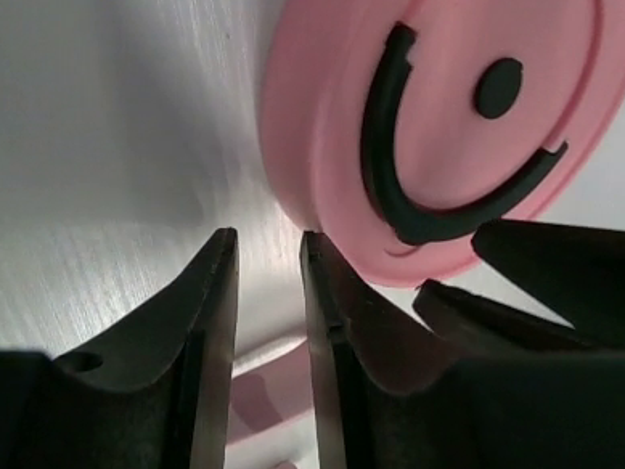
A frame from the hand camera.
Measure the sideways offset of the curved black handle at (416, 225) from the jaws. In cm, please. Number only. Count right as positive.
4
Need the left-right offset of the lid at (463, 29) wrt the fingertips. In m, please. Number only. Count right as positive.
0.04
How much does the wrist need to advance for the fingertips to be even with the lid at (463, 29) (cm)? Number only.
4
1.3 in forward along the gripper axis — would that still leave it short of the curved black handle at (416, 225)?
No.
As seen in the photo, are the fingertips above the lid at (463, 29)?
No.
